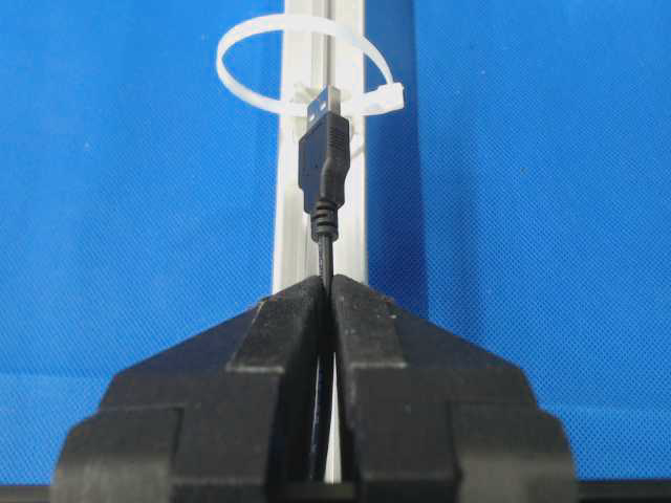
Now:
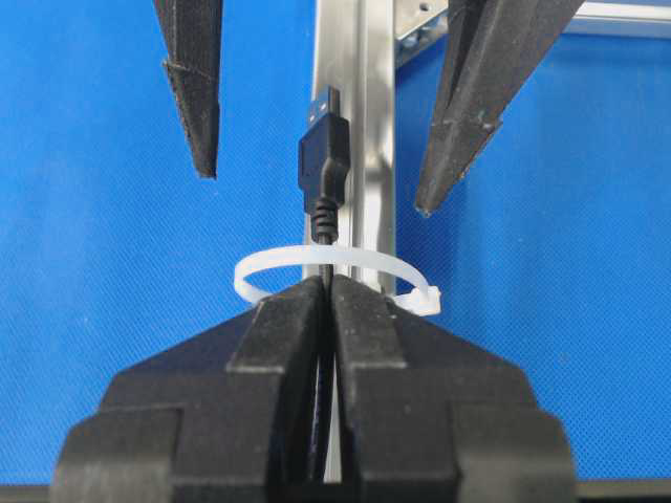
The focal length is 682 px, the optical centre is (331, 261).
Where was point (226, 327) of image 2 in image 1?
on the gripper
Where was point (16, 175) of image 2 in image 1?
[22, 28]
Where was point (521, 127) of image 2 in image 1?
out of view
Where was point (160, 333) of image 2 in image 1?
[160, 156]
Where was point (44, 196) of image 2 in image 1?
[49, 45]
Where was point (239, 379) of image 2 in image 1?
on the gripper
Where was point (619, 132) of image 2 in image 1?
out of view
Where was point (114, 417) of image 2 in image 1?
on the gripper
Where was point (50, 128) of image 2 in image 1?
out of view
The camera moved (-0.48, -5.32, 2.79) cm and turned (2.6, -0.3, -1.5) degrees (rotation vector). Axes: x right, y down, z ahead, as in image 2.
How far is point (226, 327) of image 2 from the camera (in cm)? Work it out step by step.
Same point in image 1: it moves with the camera, so can't triangulate
Depth by eye ≈ 11.5 cm
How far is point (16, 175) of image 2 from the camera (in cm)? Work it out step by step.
Same point in image 1: (22, 28)
Lens distortion: small
Without the rotation = (22, 28) rotated by (-2.6, 0.3, 1.5) degrees = (36, 55)
Shift in y = 55 - 175 = -120 px
Pixels from centre = 55 - 261 = -206 px
Depth = (focal length × move down - pixels from centre × move ahead) / shift = (682 × (-5.32) - (-206) × 2.79) / (-120) = (-3628.24 - (-574.74)) / (-120) = -3053.5 / (-120) = 25.4 cm
